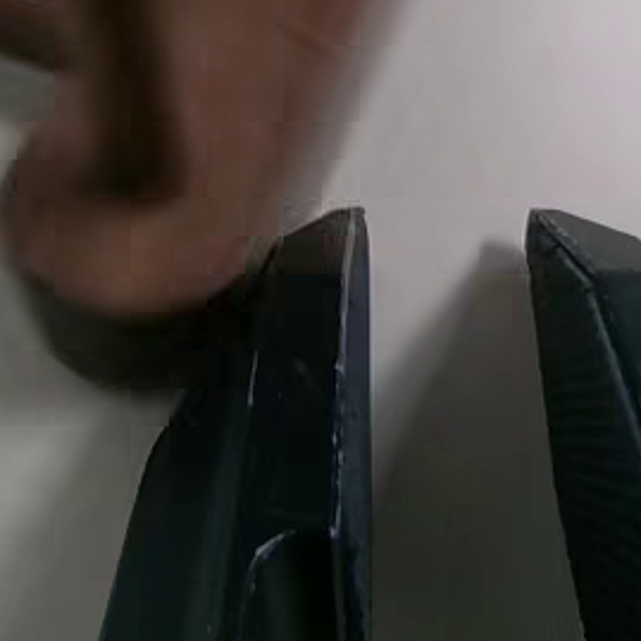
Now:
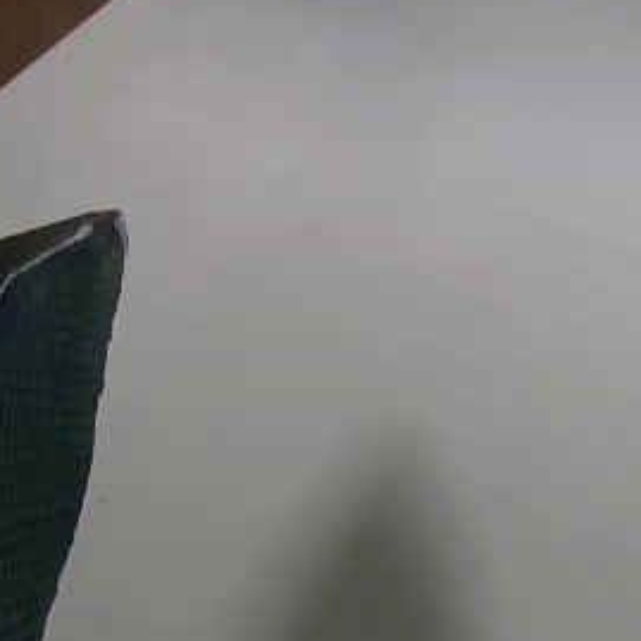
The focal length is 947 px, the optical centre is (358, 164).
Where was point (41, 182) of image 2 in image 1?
out of view
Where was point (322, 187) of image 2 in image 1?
out of view
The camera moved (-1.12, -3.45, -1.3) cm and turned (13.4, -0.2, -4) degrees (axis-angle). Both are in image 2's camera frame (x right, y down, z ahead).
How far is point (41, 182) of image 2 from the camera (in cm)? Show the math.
In image 1: out of view, so can't triangulate
Estimated depth ~ 16.5 cm
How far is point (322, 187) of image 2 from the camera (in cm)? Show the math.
In image 1: out of view, so can't triangulate
Estimated depth ~ 17.1 cm
